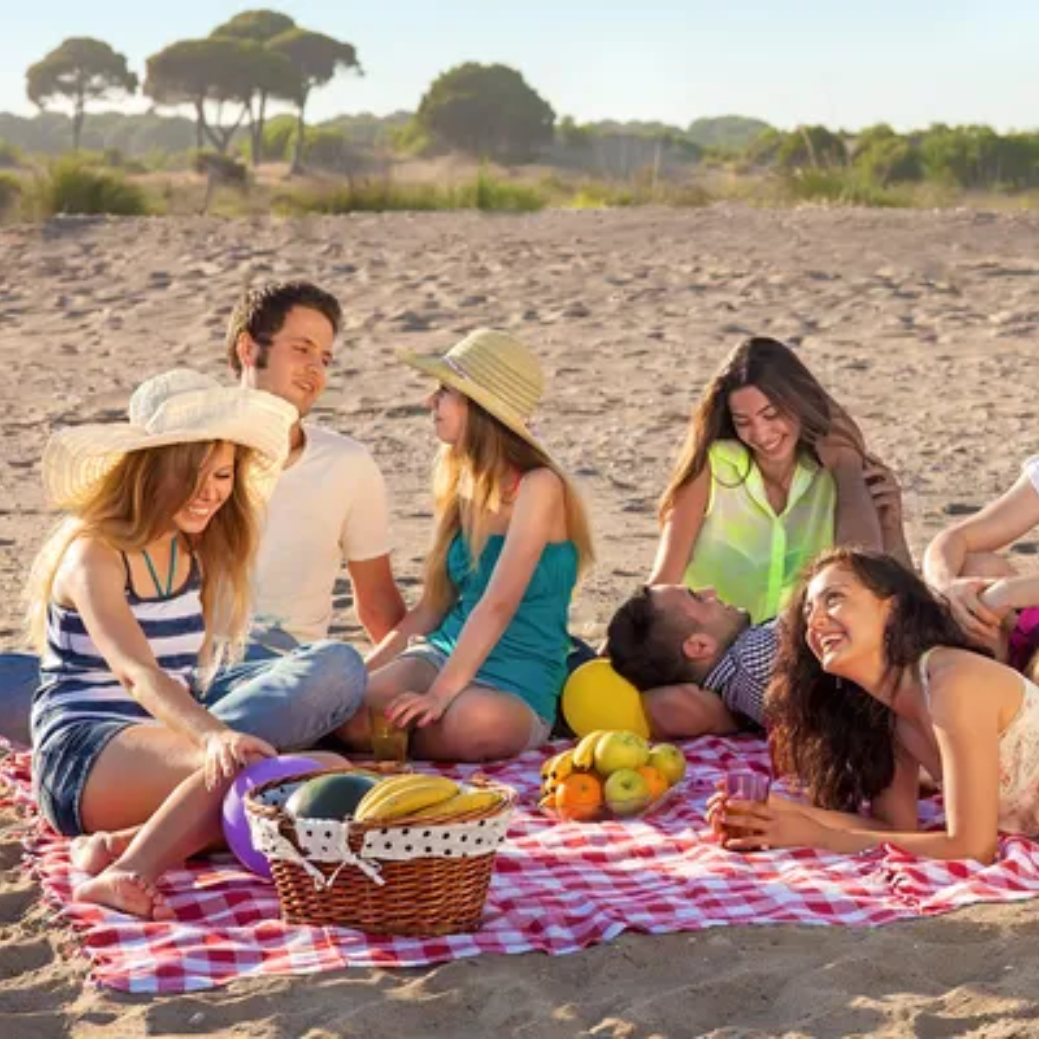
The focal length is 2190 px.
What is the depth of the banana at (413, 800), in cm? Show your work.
Opposite edges: (357, 804), (460, 789)
Actual span ≈ 21.1 cm
Span in the image = sqrt((460 - 357)^2 + (804 - 789)^2) = 104 px
Distance from the camera = focal length * actual span / span in the image = 2190 * 21.1 / 104 = 444.3 cm
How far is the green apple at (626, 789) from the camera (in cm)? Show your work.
Opposite edges: (625, 768), (625, 816)
Actual span ≈ 12.2 cm
Span in the image = 816 - 768 = 48 px
Distance from the camera = focal length * actual span / span in the image = 2190 * 12.2 / 48 = 556.6 cm
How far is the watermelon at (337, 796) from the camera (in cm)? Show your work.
Opposite edges: (286, 811), (377, 779)
Actual span ≈ 20.0 cm
Span in the image = sqrt((377 - 286)^2 + (811 - 779)^2) = 96 px
Distance from the camera = focal length * actual span / span in the image = 2190 * 20.0 / 96 = 456.2 cm
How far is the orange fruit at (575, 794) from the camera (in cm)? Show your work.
Opposite edges: (553, 797), (603, 797)
Actual span ≈ 12.7 cm
Span in the image = 603 - 553 = 50 px
Distance from the camera = focal length * actual span / span in the image = 2190 * 12.7 / 50 = 556.3 cm
